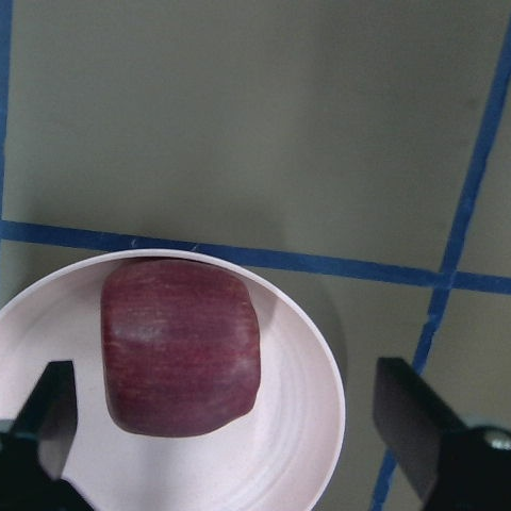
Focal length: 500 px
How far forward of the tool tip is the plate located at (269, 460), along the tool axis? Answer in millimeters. 109 millimeters
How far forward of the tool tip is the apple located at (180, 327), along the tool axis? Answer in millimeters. 30 millimeters
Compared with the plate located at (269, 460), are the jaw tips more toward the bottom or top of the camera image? Top
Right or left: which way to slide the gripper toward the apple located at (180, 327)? Left
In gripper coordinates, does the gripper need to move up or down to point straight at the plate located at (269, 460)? Down
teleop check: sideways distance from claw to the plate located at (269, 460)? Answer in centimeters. Right: 3.4 centimeters
